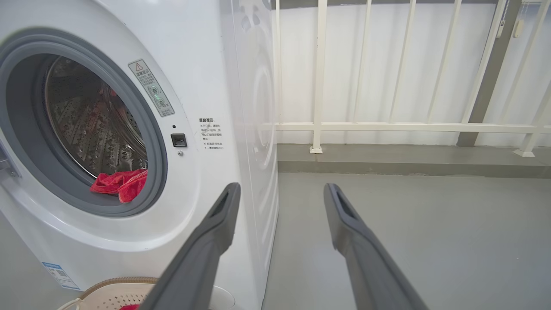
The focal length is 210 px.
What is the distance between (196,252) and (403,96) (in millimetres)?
1436

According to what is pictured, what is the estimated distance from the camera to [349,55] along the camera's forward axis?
1172 millimetres

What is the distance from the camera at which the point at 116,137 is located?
2.364ft

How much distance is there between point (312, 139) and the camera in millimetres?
1409

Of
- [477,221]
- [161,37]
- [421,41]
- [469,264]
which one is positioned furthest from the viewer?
[421,41]

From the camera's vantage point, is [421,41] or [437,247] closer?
[437,247]

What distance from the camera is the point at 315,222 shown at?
848 millimetres

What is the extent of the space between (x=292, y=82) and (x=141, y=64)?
1.10m

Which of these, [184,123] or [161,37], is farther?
[184,123]

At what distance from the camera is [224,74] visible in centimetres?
26.7

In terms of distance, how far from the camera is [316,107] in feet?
3.98

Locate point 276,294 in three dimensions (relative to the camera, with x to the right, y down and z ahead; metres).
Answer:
(0.007, 0.345, 0.590)

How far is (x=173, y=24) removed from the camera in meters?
0.25

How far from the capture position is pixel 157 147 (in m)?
0.35

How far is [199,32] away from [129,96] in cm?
15.3

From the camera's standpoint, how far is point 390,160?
3.790 ft

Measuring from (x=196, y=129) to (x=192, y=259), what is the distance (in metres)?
0.27

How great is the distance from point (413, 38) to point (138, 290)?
61.18 inches

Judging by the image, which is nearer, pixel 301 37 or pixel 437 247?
pixel 437 247

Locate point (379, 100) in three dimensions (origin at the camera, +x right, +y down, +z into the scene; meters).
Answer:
(0.627, -0.424, 1.237)

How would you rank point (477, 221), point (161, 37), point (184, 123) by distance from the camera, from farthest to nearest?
point (477, 221)
point (184, 123)
point (161, 37)

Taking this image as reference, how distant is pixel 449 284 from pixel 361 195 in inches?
19.11

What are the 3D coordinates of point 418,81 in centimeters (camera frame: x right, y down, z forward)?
(80.4, -50.7, 114.8)
